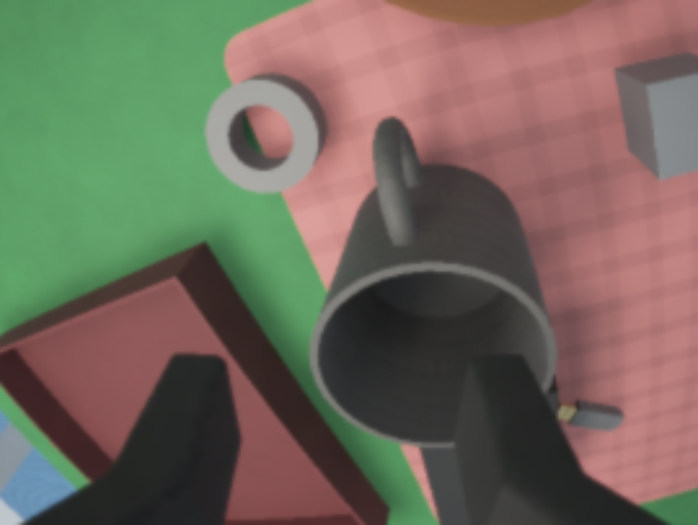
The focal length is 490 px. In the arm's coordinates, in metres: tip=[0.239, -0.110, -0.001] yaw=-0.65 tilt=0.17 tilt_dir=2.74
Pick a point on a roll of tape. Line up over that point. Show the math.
Roll of tape: pixel (252, 161)
Going straight down, the gripper lands at: (394, 198)
Error right in the picture ~ -0.074 m
Error up in the picture ~ -0.015 m, after correcting for the viewing angle (in raw pixels, the point is above the landing spot)
Picture right, in the arm's axes = (cos(yaw), sin(yaw)) = (cos(-0.65), sin(-0.65)) = (0.796, -0.605)
Picture up, in the arm's axes = (-sin(yaw), cos(yaw)) = (0.605, 0.796)
Move = error right * picture right + error up * picture up = -0.074 * (0.796, -0.605) + (-0.015) * (0.605, 0.796) = (-0.068, 0.033) m
Goal = tip + move = (0.239, -0.110) + (-0.068, 0.033) = (0.171, -0.077) m
Length of the move = sqrt((-0.068)**2 + 0.033**2) = 0.076 m
Lined up already (within 0.02 m)? 0.076 >= 0.02, so no
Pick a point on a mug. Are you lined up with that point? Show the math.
Mug: pixel (425, 319)
Going straight down, the gripper lands at: (394, 198)
Error right in the picture ~ 0.015 m
Error up in the picture ~ -0.103 m
Picture right, in the arm's axes = (cos(yaw), sin(yaw)) = (cos(-0.65), sin(-0.65)) = (0.796, -0.605)
Picture up, in the arm's axes = (-sin(yaw), cos(yaw)) = (0.605, 0.796)
Move = error right * picture right + error up * picture up = 0.015 * (0.796, -0.605) + (-0.103) * (0.605, 0.796) = (-0.050, -0.091) m
Goal = tip + move = (0.239, -0.110) + (-0.050, -0.091) = (0.189, -0.201) m
Length of the move = sqrt((-0.050)**2 + (-0.091)**2) = 0.104 m
Lined up (within 0.02 m)? 0.104 >= 0.02, so no
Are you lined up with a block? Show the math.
Block: pixel (678, 112)
Going straight down, the gripper lands at: (394, 198)
Error right in the picture ~ 0.111 m
Error up in the picture ~ 0.031 m
Picture right, in the arm's axes = (cos(yaw), sin(yaw)) = (cos(-0.65), sin(-0.65)) = (0.796, -0.605)
Picture up, in the arm's axes = (-sin(yaw), cos(yaw)) = (0.605, 0.796)
Move = error right * picture right + error up * picture up = 0.111 * (0.796, -0.605) + 0.031 * (0.605, 0.796) = (0.107, -0.042) m
Goal = tip + move = (0.239, -0.110) + (0.107, -0.042) = (0.346, -0.152) m
Length of the move = sqrt(0.107**2 + (-0.042)**2) = 0.115 m
Lined up (within 0.02 m)? 0.115 >= 0.02, so no
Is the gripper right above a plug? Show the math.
Plug: pixel (590, 415)
Going straight down, the gripper lands at: (394, 198)
Error right in the picture ~ 0.133 m
Error up in the picture ~ -0.169 m
Picture right, in the arm's axes = (cos(yaw), sin(yaw)) = (cos(-0.65), sin(-0.65)) = (0.796, -0.605)
Picture up, in the arm's axes = (-sin(yaw), cos(yaw)) = (0.605, 0.796)
Move = error right * picture right + error up * picture up = 0.133 * (0.796, -0.605) + (-0.169) * (0.605, 0.796) = (0.004, -0.215) m
Goal = tip + move = (0.239, -0.110) + (0.004, -0.215) = (0.243, -0.325) m
Length of the move = sqrt(0.004**2 + (-0.215)**2) = 0.215 m
Lined up (within 0.02 m)? 0.215 >= 0.02, so no
